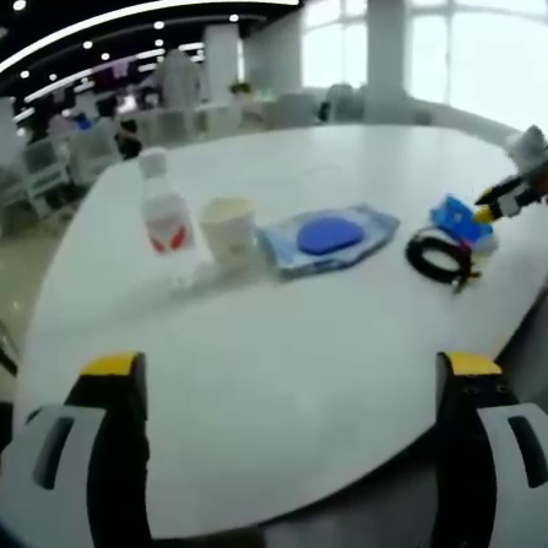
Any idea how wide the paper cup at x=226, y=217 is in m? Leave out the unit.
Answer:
0.065
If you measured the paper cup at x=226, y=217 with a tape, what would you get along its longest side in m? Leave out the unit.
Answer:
0.094
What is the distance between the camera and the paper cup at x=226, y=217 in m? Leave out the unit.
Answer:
0.300
